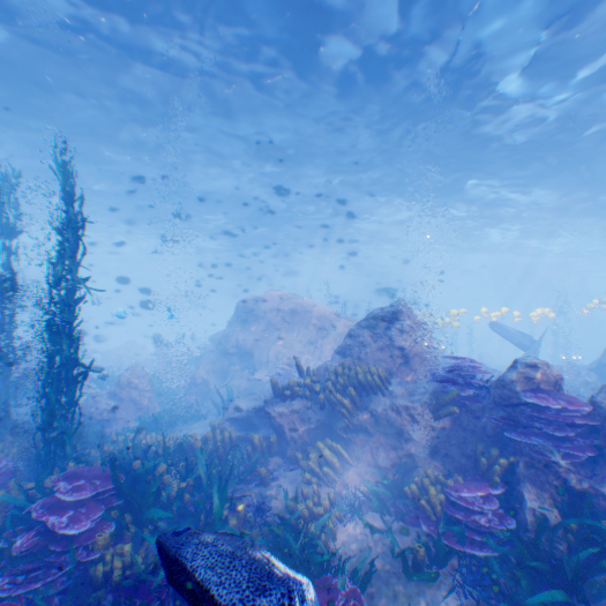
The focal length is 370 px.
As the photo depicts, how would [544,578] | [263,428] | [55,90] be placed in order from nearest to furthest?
[544,578], [263,428], [55,90]

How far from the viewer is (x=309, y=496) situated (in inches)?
275

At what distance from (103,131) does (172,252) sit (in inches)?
1320

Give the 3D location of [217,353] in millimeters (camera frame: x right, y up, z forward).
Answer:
(-4528, -2776, 19976)

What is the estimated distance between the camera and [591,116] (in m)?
14.7

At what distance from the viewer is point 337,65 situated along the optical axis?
12.8 m

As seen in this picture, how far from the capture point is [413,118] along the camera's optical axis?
51.3 feet

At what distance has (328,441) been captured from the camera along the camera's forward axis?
26.2 feet

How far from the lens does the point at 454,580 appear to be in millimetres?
5298

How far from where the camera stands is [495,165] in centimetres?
1961

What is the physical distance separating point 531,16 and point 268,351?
588 inches

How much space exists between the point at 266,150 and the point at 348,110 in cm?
548

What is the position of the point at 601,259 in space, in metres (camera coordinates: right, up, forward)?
(36.26, 5.24, 43.12)

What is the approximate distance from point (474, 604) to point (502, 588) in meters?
0.67

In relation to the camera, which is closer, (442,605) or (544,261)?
(442,605)

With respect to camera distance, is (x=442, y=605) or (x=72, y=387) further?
(x=72, y=387)

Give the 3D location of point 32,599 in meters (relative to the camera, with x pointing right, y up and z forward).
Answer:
(-3.62, -4.01, 4.99)

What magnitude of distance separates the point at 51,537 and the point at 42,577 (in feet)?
1.52

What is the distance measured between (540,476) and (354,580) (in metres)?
3.48

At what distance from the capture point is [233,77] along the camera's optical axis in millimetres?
13808

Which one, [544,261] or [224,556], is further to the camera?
[544,261]

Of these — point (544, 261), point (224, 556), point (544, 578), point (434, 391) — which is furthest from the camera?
point (544, 261)

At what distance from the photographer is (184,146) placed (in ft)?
63.7
